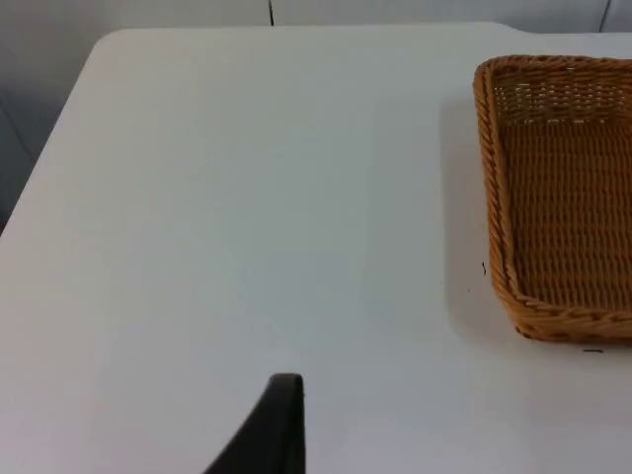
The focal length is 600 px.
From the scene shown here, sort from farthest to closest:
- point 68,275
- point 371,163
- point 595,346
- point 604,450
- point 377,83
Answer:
point 377,83, point 371,163, point 68,275, point 595,346, point 604,450

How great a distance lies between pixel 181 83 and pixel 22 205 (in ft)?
0.715

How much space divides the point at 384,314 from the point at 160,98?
1.183 feet

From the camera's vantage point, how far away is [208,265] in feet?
1.655

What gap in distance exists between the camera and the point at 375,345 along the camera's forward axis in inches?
17.70

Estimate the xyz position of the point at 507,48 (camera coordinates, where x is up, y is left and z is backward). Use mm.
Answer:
(225, -212, -692)

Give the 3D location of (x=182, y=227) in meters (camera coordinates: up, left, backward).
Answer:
(0.018, 0.121, -0.532)

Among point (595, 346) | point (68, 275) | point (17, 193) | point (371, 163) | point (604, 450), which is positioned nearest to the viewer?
point (604, 450)

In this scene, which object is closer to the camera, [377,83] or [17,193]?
[377,83]

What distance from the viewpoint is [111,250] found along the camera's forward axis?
51.9 cm

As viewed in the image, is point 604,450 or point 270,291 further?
point 270,291

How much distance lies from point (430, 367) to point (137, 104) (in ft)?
1.385

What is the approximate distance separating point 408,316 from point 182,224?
215 millimetres

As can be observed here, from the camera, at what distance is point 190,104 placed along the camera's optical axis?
64.7 cm

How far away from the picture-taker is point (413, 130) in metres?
0.606

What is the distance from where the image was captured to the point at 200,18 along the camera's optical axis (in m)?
0.733

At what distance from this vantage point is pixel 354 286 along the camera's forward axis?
1.591 ft

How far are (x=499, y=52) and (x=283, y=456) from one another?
656mm

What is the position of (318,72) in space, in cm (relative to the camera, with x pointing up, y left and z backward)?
(19.5, 0.2, -67.6)

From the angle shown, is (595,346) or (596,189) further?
(596,189)

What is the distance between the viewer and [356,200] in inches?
21.50

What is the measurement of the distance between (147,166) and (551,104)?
1.275ft

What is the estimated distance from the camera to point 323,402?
422 millimetres
